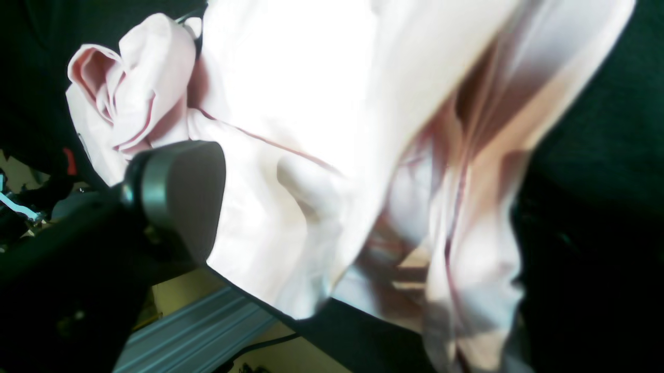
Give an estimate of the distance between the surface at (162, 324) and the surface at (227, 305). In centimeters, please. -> 7.2 centimeters
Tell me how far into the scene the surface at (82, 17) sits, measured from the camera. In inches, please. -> 12.9 inches
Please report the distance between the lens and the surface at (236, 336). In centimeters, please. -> 34.7 centimeters
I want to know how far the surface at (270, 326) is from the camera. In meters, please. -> 0.391 meters
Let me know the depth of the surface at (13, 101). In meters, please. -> 0.534 meters
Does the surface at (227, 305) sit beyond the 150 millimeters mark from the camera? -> yes
